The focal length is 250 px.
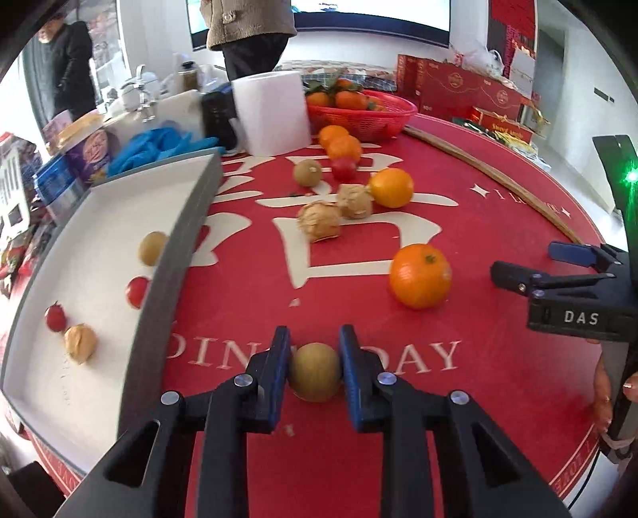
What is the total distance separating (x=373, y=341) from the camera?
5.00 inches

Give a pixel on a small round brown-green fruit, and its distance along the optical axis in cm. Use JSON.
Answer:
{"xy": [315, 373], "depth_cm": 9.5}

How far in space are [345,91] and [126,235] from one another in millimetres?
300

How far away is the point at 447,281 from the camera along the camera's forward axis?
0.392ft

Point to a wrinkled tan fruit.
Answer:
[81, 343]

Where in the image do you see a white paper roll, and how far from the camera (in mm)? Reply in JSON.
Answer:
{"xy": [273, 114], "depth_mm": 226}

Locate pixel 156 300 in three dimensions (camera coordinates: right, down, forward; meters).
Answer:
(-0.092, 0.017, 0.123)

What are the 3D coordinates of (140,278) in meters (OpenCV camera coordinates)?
(-0.117, 0.005, 0.137)

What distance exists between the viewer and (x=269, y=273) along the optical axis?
0.519ft

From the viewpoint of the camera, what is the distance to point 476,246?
0.166 m

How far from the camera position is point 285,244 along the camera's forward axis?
174 mm

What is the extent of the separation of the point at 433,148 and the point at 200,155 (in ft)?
0.982

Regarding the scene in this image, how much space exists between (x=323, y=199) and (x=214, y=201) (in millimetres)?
105

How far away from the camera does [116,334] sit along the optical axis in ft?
0.417

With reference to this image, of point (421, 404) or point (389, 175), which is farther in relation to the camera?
point (389, 175)

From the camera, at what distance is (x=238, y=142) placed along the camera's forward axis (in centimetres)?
25.7

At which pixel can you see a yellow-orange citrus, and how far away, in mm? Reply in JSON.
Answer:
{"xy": [392, 187], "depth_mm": 176}

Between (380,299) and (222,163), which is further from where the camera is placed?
(222,163)

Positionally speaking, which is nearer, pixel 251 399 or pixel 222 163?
pixel 251 399

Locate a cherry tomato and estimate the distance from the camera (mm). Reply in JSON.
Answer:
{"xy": [136, 292], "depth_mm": 130}

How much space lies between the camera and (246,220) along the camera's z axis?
0.193 meters

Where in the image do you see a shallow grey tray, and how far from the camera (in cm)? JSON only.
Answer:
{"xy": [168, 279], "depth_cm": 13.7}
